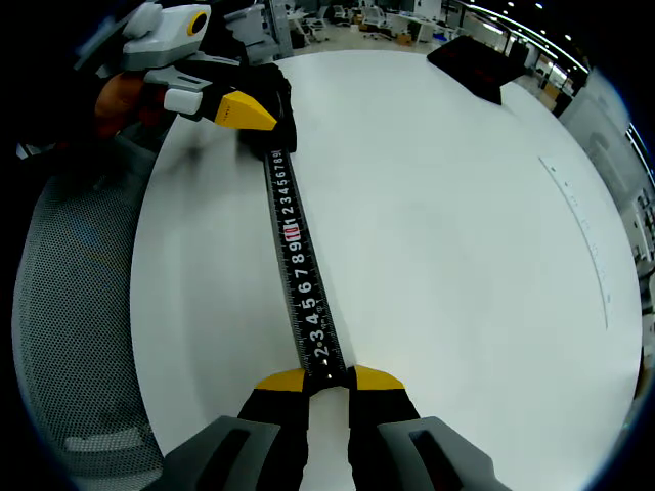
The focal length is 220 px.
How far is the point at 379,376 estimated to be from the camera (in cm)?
9.0

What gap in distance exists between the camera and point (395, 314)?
0.437ft

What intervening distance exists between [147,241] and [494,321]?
1.061 ft

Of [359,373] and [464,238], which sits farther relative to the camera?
[464,238]

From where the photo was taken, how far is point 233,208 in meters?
0.169

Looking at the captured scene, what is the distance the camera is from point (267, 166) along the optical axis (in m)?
0.153

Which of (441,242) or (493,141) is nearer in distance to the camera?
(441,242)

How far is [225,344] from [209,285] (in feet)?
0.152

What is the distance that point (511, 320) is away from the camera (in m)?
0.122

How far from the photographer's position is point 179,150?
212mm

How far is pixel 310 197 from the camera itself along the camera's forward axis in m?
0.166

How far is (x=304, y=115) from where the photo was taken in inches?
8.10

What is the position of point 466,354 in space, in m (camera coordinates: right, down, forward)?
(0.095, 0.065, 0.119)

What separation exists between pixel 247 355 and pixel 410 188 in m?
0.177

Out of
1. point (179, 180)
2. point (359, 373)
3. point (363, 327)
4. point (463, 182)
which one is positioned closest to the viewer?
point (359, 373)

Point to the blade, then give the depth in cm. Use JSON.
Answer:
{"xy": [298, 266], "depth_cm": 12.5}

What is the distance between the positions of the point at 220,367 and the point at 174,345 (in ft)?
0.160

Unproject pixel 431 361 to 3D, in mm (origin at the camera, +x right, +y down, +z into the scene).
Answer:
(67, 66, 121)
